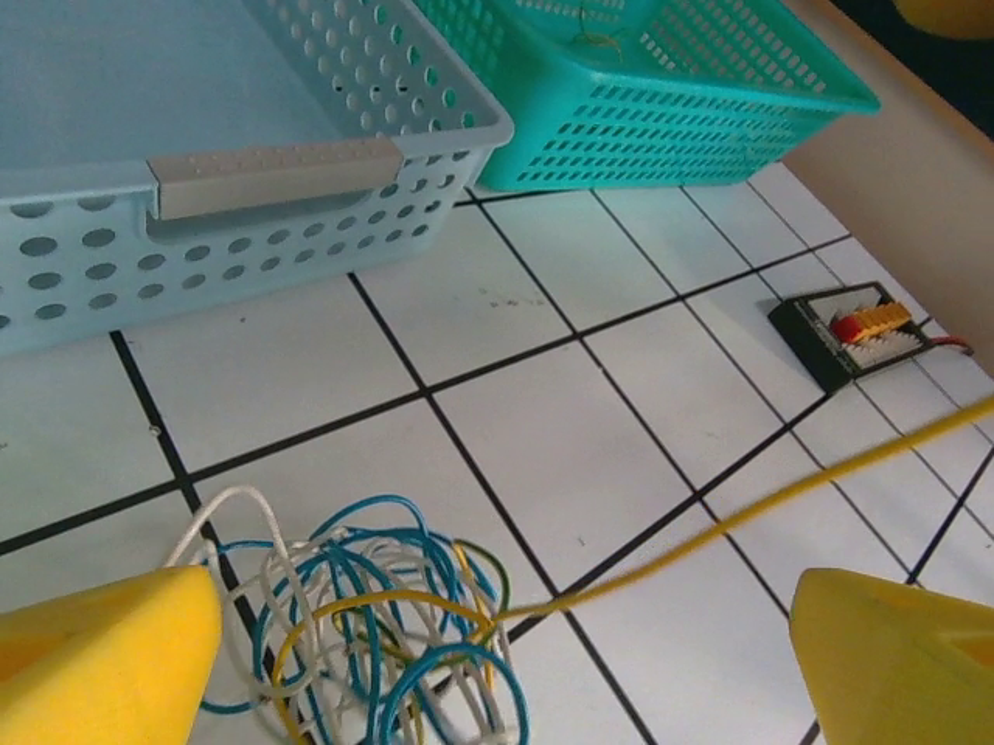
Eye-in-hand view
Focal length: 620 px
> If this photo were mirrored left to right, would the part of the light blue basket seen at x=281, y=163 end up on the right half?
yes
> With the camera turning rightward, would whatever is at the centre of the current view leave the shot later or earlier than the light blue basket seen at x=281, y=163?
later
